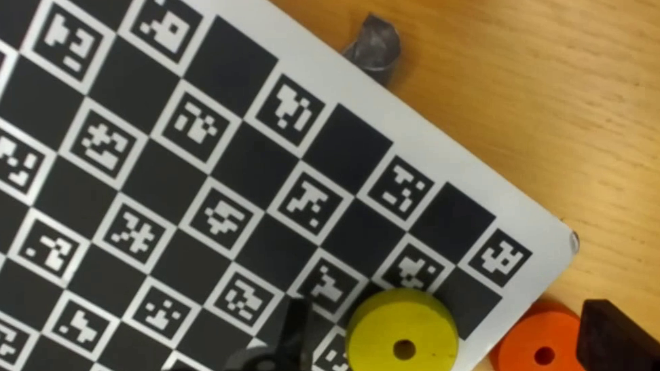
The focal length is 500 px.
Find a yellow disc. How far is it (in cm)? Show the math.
Position in the image: (401, 338)
Edges: (346, 342), (457, 342)
Span in the image = 457 - 346 = 111 px
Actual span ≈ 3.6 cm
Depth = focal length · actual span / span in the image = 500 · 3.6 / 111 = 16.2 cm
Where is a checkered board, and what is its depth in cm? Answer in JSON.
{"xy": [178, 174], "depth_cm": 15.0}
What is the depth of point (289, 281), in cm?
16.3
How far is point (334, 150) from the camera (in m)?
0.15
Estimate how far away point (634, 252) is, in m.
0.18
